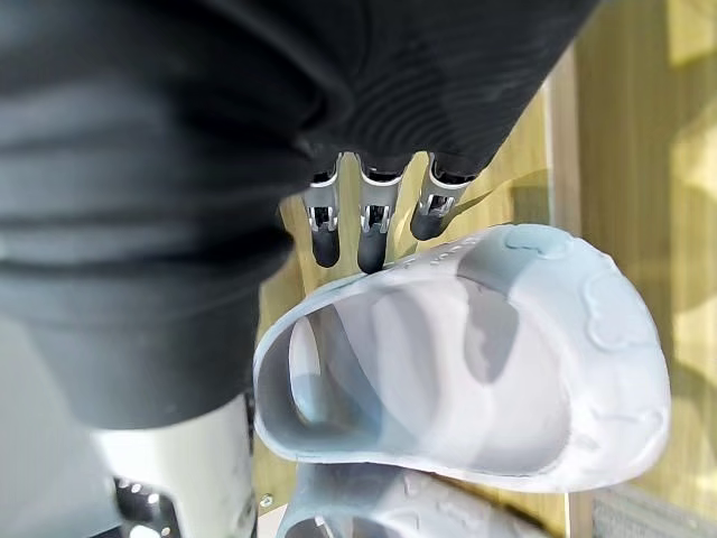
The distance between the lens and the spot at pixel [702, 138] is 17.7 cm.
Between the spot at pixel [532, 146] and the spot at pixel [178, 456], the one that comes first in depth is the spot at pixel [178, 456].
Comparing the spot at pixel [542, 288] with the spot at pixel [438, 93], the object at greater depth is the spot at pixel [542, 288].
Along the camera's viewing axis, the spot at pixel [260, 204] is 5.2 cm out.
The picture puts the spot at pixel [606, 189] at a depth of 21.2 cm.
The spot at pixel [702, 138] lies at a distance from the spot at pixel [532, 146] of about 15.2 cm.
